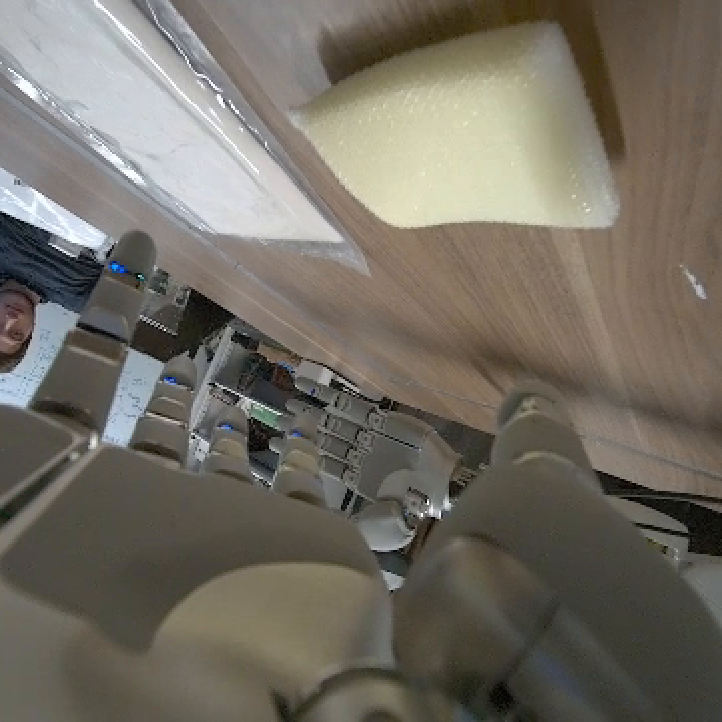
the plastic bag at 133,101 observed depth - 25.1 centimeters
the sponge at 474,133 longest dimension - 9.5 centimeters
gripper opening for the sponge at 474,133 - 6.1 centimeters
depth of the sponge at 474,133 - 13.8 centimeters
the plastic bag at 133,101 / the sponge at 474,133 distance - 20.3 centimeters
